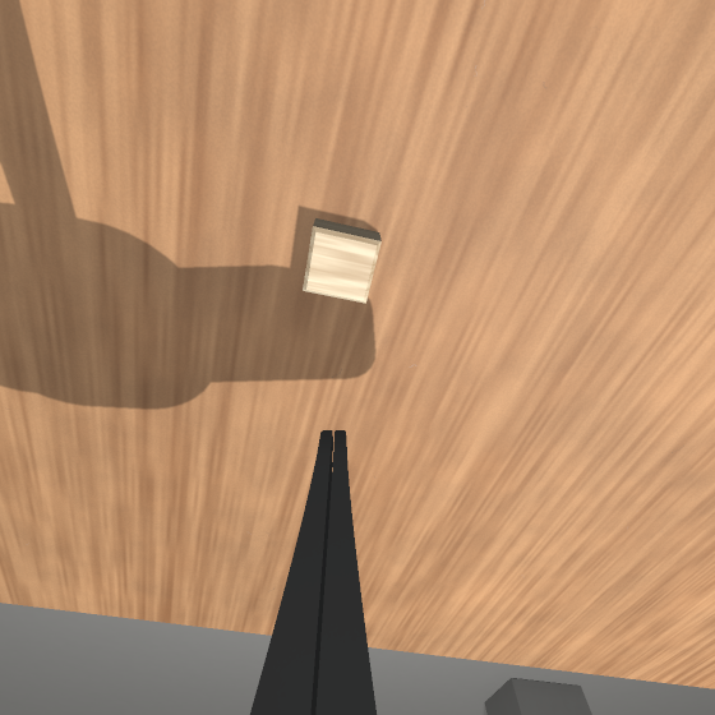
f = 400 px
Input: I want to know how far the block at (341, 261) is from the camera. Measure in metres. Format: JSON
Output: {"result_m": 0.134}
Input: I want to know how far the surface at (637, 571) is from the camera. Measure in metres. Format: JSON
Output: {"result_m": 0.256}
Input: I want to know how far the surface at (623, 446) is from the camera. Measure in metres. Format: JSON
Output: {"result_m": 0.199}
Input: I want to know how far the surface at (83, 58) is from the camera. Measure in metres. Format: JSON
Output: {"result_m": 0.116}
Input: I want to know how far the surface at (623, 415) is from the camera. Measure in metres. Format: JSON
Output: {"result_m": 0.189}
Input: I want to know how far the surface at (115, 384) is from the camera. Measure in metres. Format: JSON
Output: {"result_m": 0.176}
